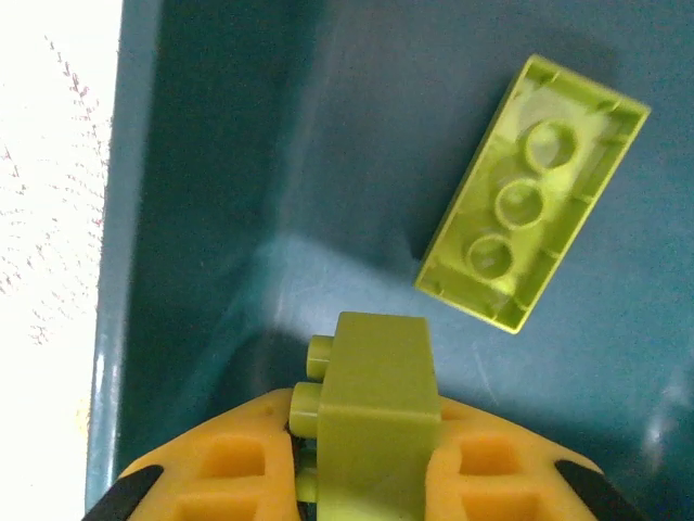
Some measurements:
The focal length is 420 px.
Judging by eye, point 336,172 is 0.12 metres from the camera.
The image puts the light green brick @ 376,396 at a depth of 0.07 metres.
In this image, the depth of point 268,83 is roughly 0.10 metres.
The Euclidean distance from point 268,83 to the light green brick @ 376,396 measures 0.07 metres.
The distance separating point 621,245 and point 336,172 is roughly 0.08 metres.
The distance from the camera to point 461,189 comes out to 0.11 metres.
